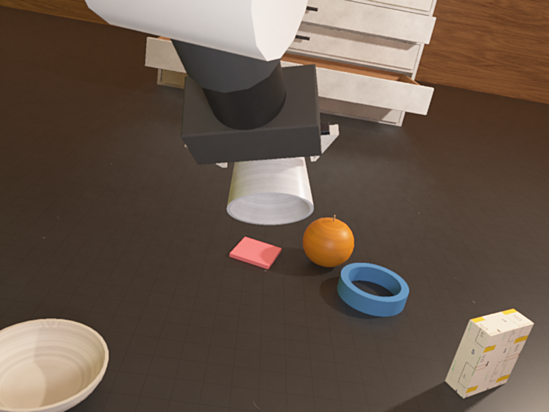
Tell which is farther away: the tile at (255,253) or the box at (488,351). The tile.
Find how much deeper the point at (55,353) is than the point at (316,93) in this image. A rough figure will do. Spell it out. Fourteen centimetres.
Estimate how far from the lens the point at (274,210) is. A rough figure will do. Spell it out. Forty-eight centimetres.
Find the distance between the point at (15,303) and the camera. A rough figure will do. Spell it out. Fifty-seven centimetres.
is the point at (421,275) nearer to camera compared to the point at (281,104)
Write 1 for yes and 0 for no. 0
